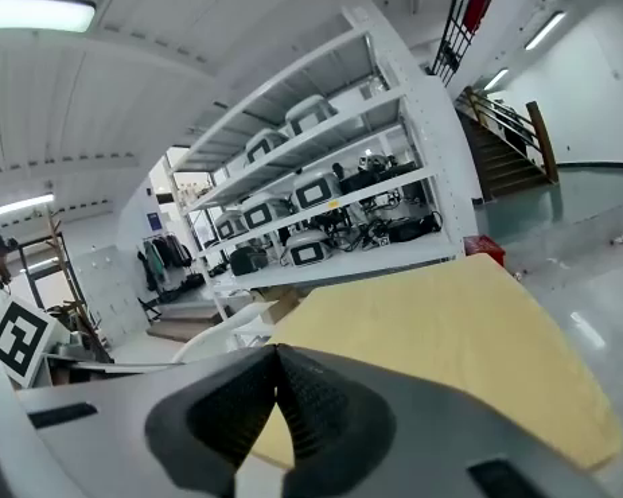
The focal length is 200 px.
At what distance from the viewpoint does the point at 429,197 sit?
1.17 meters

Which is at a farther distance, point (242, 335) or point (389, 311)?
point (242, 335)

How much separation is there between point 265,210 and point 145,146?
2618mm

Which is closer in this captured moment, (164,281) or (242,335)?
(242,335)

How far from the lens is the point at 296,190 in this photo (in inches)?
47.96

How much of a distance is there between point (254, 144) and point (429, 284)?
1254mm

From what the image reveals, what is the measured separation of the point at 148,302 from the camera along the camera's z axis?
3865 millimetres

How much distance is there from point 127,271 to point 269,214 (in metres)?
4.54

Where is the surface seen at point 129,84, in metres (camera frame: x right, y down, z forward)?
(-1.693, -1.616, 1.175)

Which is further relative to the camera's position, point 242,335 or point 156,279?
point 156,279

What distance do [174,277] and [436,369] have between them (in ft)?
18.11

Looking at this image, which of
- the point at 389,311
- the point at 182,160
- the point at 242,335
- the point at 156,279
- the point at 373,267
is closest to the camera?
the point at 389,311

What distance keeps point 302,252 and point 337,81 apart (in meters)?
1.23

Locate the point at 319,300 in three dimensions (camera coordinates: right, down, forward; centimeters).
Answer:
(2.5, 15.3, 60.0)

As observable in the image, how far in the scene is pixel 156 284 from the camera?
4081mm

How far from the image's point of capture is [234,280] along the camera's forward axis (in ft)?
5.53

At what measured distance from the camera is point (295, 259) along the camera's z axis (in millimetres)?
1382

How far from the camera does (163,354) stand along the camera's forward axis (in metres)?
2.17

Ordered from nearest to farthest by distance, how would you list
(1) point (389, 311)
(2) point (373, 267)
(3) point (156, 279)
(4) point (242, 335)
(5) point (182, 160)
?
(1) point (389, 311) < (2) point (373, 267) < (5) point (182, 160) < (4) point (242, 335) < (3) point (156, 279)

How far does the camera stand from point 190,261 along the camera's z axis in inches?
184.90

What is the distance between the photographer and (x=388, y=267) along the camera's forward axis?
0.98 meters

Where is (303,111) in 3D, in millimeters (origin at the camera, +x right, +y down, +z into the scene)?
(-27, -759, 1002)

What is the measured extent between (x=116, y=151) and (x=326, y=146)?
298.2 centimetres
